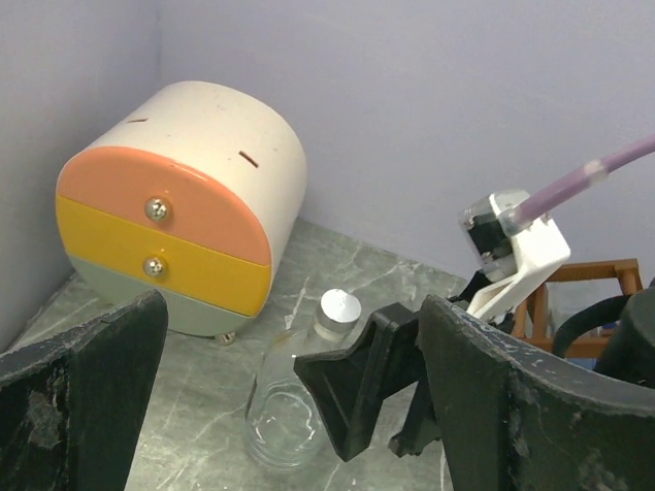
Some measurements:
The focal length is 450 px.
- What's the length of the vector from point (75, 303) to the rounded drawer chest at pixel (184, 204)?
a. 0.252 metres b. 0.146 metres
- a
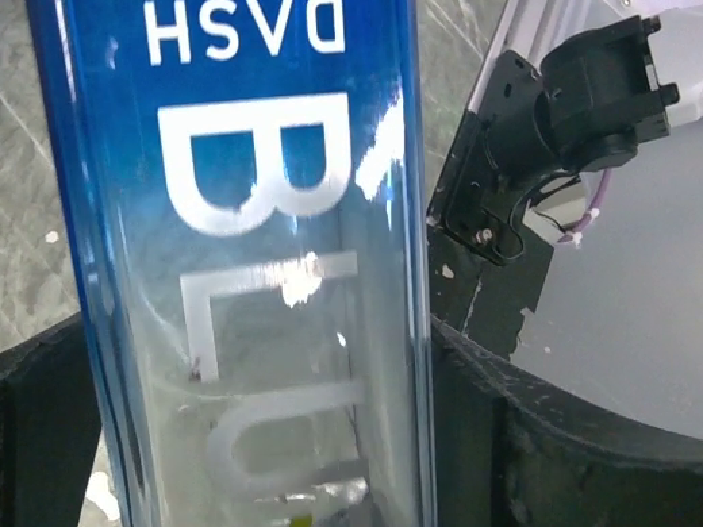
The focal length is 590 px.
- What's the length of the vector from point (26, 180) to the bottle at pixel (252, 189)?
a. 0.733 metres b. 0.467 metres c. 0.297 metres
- c
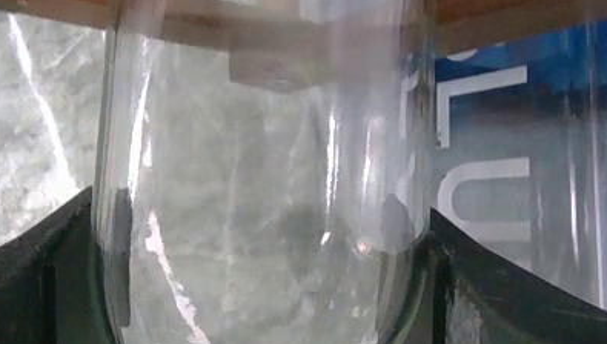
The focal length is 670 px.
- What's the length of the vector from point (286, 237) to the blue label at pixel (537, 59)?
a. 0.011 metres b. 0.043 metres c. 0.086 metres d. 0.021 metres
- c
